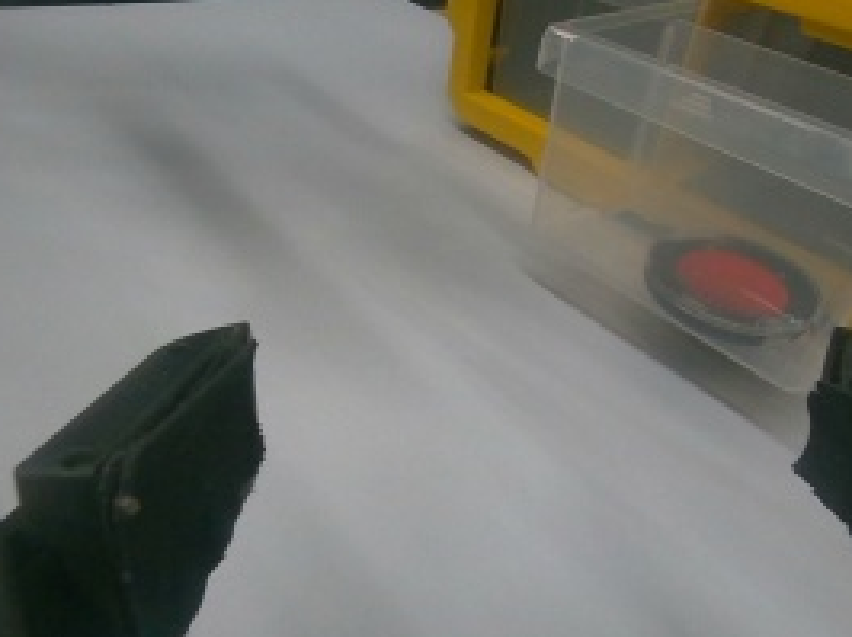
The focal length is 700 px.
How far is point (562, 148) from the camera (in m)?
0.240
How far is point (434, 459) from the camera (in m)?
0.208
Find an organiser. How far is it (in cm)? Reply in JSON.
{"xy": [735, 212], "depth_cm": 20.7}
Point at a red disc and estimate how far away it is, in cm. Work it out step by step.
Position in the image: (731, 283)
Opposite edges: (682, 257), (785, 309)
Apparent size = √((785 − 682)² + (309 − 257)²) = 115 px
Actual size ≈ 3.5 cm
Distance from the camera = focal length × actual size / apparent size = 700 × 3.5 / 115 = 21.3 cm
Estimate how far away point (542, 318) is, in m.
0.270
